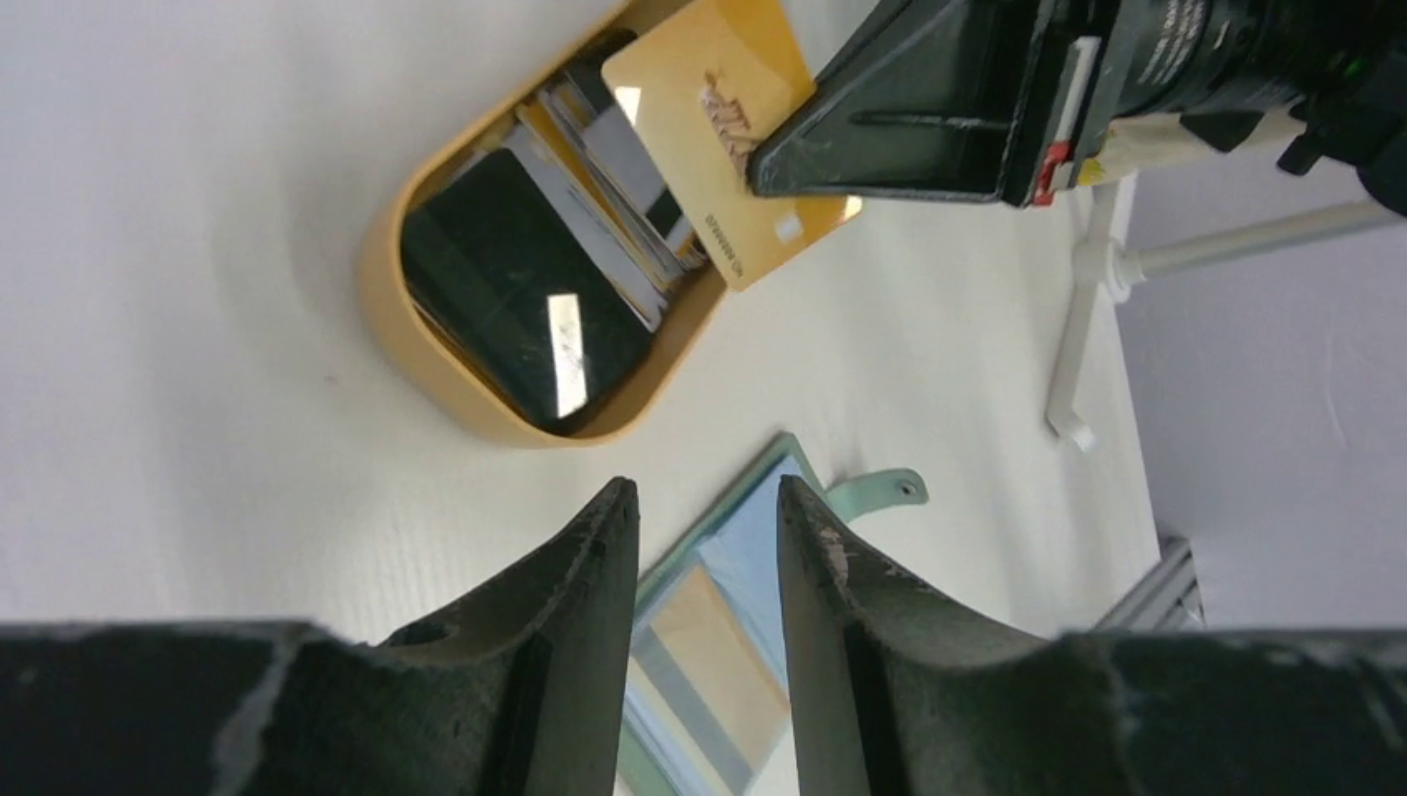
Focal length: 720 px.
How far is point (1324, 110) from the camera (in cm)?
22.6
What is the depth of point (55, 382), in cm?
17.7
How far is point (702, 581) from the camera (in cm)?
29.5
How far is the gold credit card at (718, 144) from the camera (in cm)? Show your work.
Real size ≈ 5.2 cm
Edges: (666, 176), (813, 87)
Size in pixels = √((813 - 666)² + (176 - 87)²) = 172 px
Distance = focal length × real size / size in pixels = 720 × 5.2 / 172 = 21.8 cm
